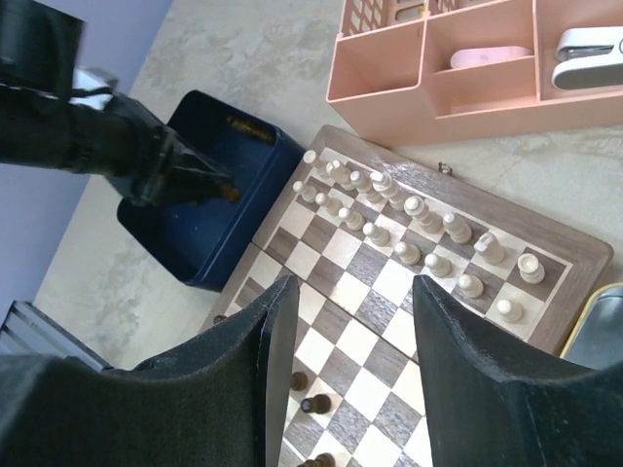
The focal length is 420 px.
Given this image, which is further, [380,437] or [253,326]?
[380,437]

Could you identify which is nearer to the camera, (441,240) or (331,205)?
(441,240)

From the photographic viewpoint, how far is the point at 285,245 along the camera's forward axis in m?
0.417

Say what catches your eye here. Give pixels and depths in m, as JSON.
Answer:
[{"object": "board", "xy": [562, 244], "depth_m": 0.281}]

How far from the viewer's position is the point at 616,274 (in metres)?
0.277

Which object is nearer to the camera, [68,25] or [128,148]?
[68,25]

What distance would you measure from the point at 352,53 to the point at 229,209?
230mm

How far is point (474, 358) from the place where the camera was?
7.3 cm

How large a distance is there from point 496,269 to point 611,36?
183 millimetres

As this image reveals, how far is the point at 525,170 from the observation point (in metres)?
0.335

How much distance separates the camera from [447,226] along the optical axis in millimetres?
298

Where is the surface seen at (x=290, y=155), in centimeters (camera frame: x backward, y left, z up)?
(-43.0, 2.0, 7.8)

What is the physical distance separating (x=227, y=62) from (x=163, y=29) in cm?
20.4

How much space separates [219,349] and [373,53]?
0.350m

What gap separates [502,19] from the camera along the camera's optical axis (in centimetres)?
30.8

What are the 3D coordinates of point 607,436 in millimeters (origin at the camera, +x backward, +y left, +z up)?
(-36, -27, -19)

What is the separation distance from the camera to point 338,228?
390 millimetres

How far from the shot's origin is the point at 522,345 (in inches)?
3.20
